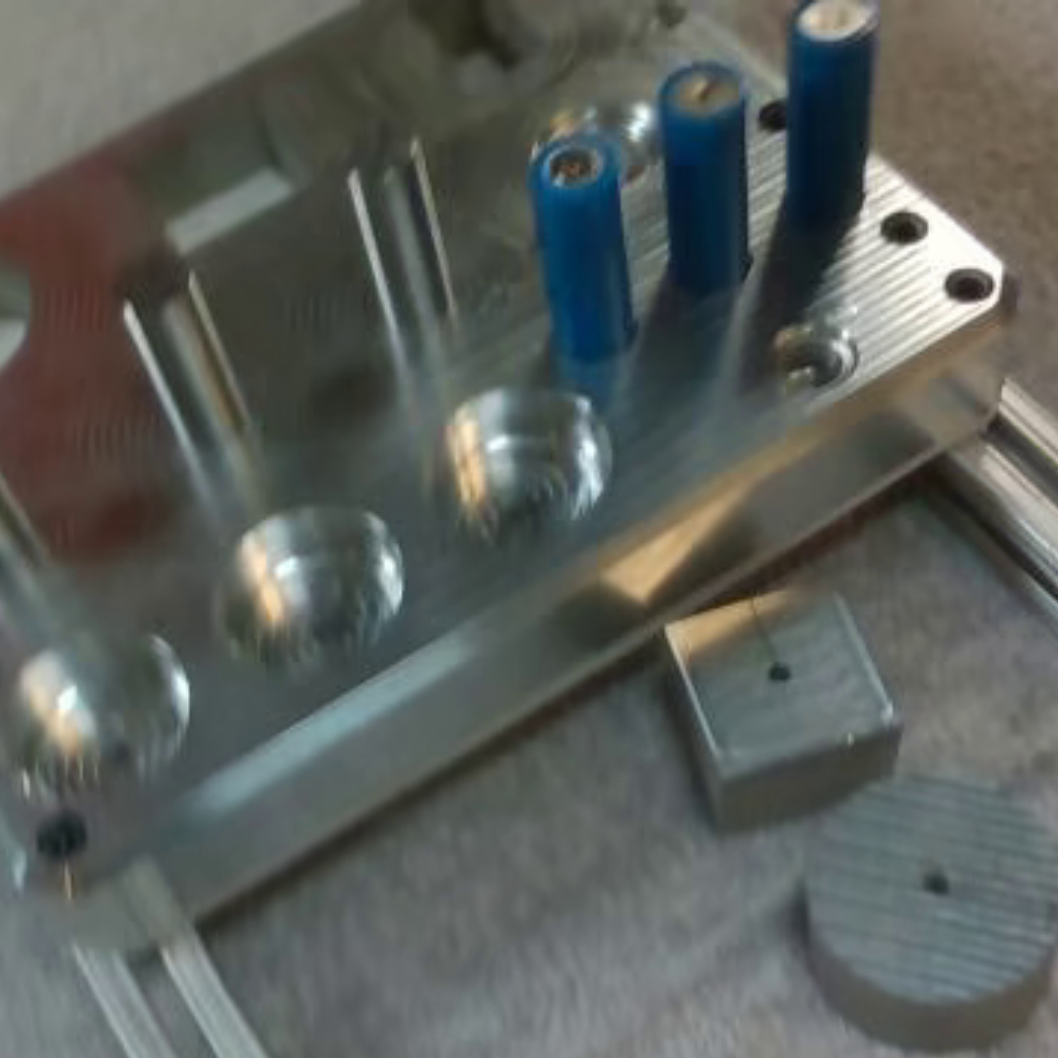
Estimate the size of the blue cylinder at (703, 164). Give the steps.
Real size ≈ 4.9 cm
Opposite edges: (702, 63), (706, 293)
Size in pixels = √((706 − 702)² + (293 − 63)²) = 230 px
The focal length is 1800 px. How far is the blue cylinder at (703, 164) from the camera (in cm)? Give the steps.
Depth = focal length × real size / size in pixels = 1800 × 4.9 / 230 = 38.3 cm
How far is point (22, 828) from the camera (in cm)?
35.9
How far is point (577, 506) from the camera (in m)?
0.378
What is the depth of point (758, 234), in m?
0.404
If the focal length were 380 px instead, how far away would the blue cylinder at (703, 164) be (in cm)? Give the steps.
Depth = focal length × real size / size in pixels = 380 × 4.9 / 230 = 8.1 cm
